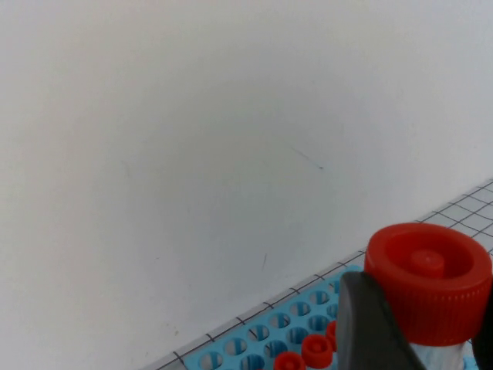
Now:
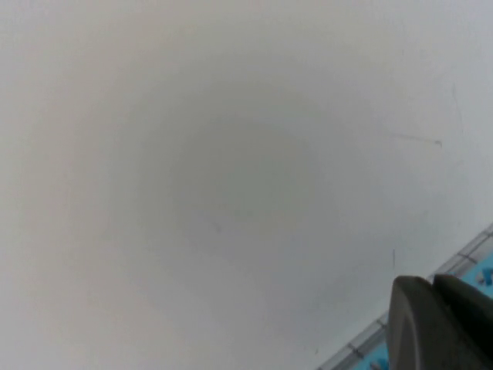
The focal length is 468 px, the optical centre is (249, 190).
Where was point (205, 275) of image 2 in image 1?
[112, 215]
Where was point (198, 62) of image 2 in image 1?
[170, 21]
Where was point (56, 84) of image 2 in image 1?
out of view
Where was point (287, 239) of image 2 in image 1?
[191, 208]
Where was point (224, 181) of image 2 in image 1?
[157, 132]
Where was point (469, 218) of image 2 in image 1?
[332, 247]
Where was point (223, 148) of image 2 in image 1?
[165, 103]
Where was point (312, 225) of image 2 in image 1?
[214, 203]
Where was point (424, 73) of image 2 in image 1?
[328, 108]
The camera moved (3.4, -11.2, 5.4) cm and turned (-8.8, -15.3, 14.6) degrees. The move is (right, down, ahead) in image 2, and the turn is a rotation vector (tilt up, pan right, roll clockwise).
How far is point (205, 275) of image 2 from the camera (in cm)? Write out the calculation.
Same point in image 1: (112, 215)
Lens distortion: small
Corrected for the turn = (112, 215) rotated by (8.8, 15.3, -14.6) degrees = (241, 161)
Shift in y = 161 - 275 = -114 px
Pixels from centre = 161 - 190 = -29 px
Depth = (focal length * move down - pixels from centre * move ahead) / shift = (468 * (-11.2) - (-29) * 5.4) / (-114) = (-5241.6 - (-156.6)) / (-114) = -5085 / (-114) = 44.6 cm
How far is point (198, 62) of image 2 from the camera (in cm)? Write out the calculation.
Same point in image 1: (170, 21)
Lens distortion: small
Corrected for the turn = (170, 21) rotated by (8.8, 15.3, -14.6) degrees = (242, -49)
Shift in y = -49 - 62 = -111 px
Pixels from centre = -49 - 190 = -239 px
Depth = (focal length * move down - pixels from centre * move ahead) / shift = (468 * (-11.2) - (-239) * 5.4) / (-111) = (-5241.6 - (-1290.6)) / (-111) = -3951 / (-111) = 35.6 cm
